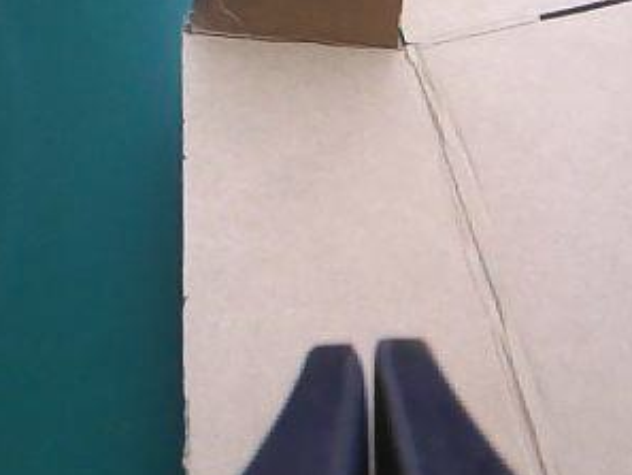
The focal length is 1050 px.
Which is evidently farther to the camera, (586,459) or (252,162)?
(252,162)

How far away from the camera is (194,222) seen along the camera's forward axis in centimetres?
40.9

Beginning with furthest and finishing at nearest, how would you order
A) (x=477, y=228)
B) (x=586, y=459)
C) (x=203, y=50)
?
1. (x=203, y=50)
2. (x=477, y=228)
3. (x=586, y=459)

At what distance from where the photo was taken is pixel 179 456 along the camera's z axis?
1.105ft

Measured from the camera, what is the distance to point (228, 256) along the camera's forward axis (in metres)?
0.39

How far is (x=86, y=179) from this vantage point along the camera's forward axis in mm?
443

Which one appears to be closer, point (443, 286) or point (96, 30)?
point (443, 286)

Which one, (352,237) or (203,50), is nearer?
(352,237)

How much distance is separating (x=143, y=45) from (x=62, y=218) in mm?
120

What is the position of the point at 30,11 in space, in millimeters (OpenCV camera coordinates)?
(-151, -120, 556)

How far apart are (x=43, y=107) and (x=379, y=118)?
16.1cm

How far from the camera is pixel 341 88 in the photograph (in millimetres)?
454

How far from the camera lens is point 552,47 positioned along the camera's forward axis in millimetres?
447

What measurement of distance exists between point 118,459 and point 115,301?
69mm

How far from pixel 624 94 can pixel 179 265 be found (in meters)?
0.19

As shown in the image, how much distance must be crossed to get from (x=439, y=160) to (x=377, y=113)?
43mm

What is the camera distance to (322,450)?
93 millimetres

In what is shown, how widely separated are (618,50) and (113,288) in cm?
22.8

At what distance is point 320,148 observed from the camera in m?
0.43

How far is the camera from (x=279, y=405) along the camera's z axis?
0.34m

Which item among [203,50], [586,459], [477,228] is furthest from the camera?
[203,50]

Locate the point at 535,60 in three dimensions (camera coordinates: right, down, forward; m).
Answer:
(0.094, -0.076, 0.443)

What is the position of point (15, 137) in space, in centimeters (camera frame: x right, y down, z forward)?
(-13.4, -4.5, 47.6)
